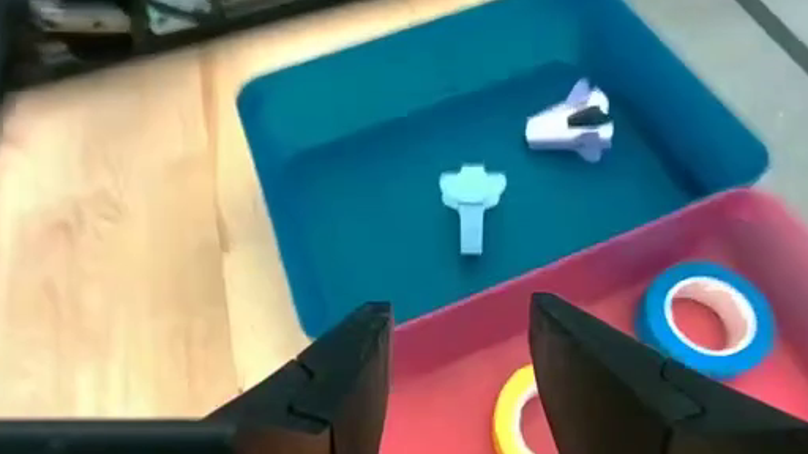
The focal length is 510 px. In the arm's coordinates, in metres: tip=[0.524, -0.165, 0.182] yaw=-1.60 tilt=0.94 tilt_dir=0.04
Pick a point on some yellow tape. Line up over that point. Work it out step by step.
Yellow tape: at (510, 416)
Spot straight below the gripper: (463, 452)
Offset right in the image ≈ 0.023 m
Offset up in the image ≈ 0.011 m
Image right, in the arm's axes = (cos(yaw), sin(yaw)) = (cos(-1.60), sin(-1.60)) = (-0.029, -1.000)
Image up, in the arm's axes = (-sin(yaw), cos(yaw)) = (1.000, -0.029)
Move = offset right × image right + offset up × image up = 0.023 × (-0.029, -1.000) + 0.011 × (1.000, -0.029) = (0.010, -0.023) m
New position = tip + move = (0.524, -0.165) + (0.010, -0.023) = (0.534, -0.188) m
Length of the move = √(0.010² + (-0.023)²) = 0.025 m
Lined up before the move (within 0.02 m)? 0.025 ≥ 0.02, so no
